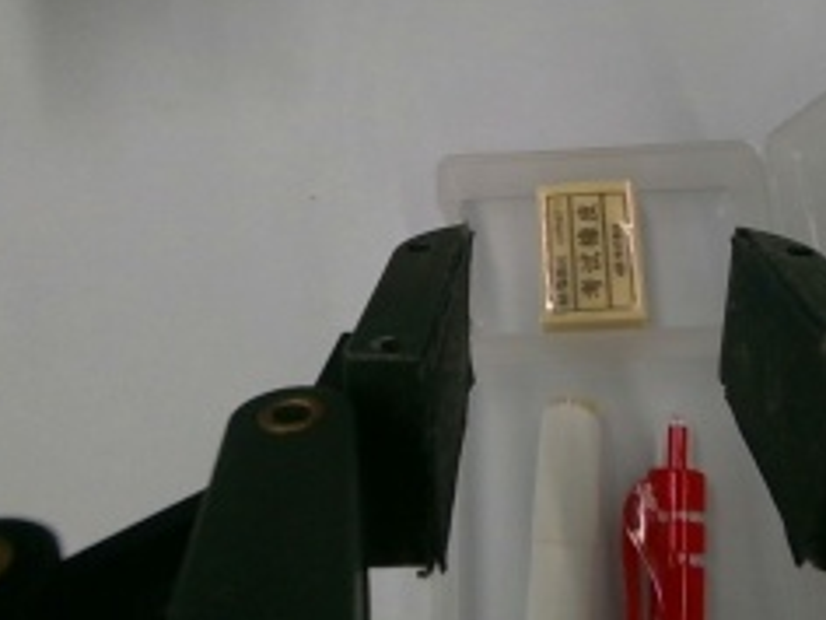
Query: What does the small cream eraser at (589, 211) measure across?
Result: 0.02 metres
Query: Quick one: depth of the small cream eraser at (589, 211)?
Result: 0.17 metres
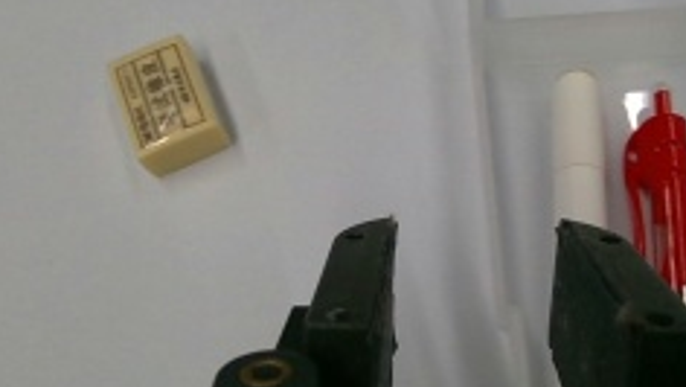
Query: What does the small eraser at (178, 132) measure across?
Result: 0.02 metres
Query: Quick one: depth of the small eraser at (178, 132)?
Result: 0.16 metres
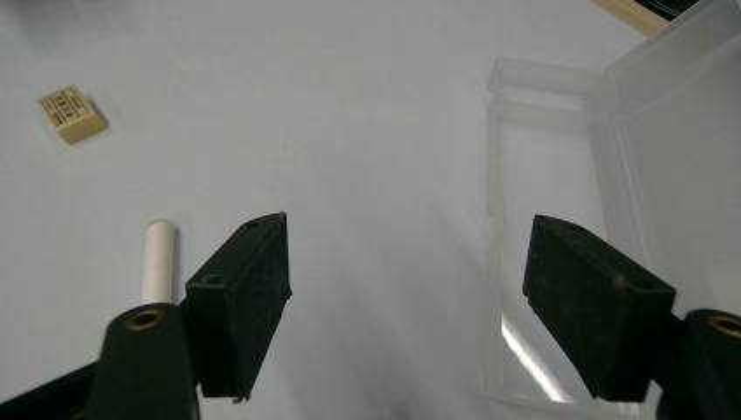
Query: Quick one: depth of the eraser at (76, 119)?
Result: 0.22 metres
